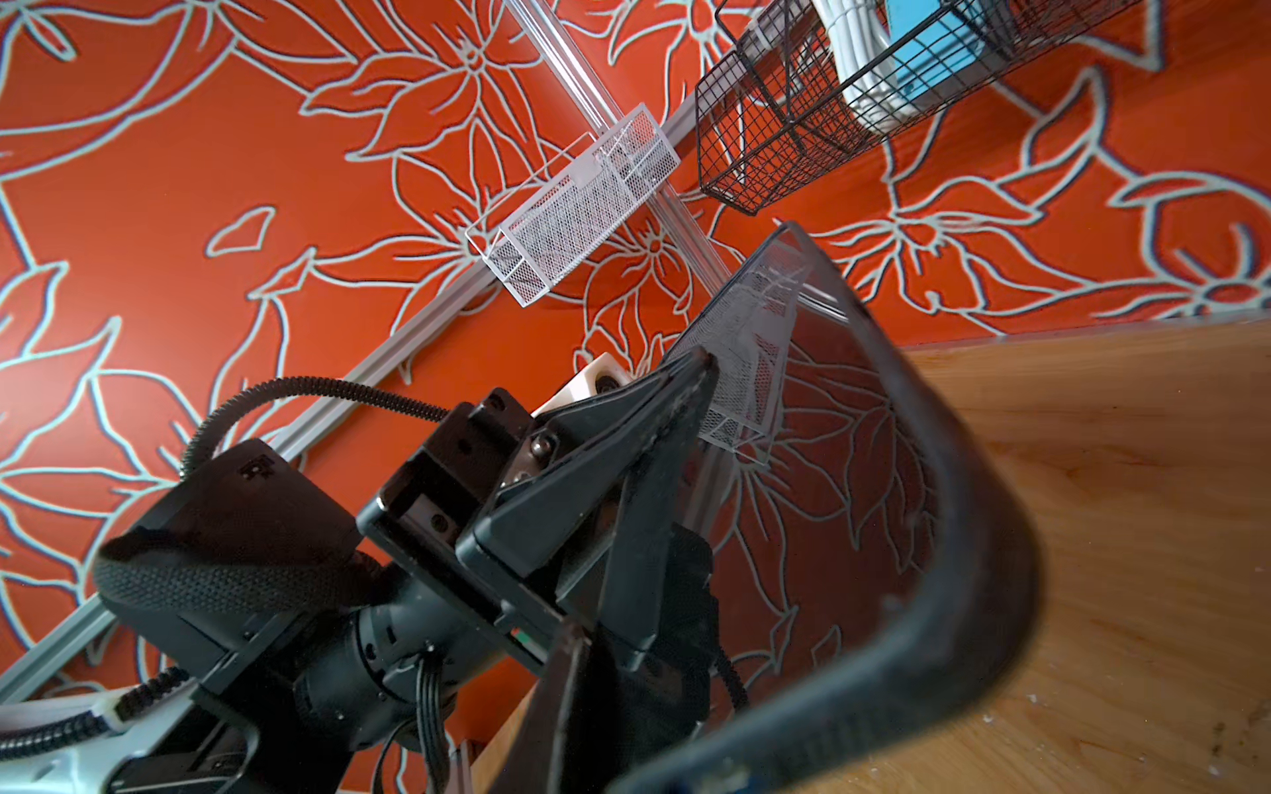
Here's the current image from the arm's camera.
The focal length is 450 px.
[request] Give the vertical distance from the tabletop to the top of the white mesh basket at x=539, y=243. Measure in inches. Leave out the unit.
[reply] 16.4
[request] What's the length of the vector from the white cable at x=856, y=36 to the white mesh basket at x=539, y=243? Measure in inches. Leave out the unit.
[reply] 13.1
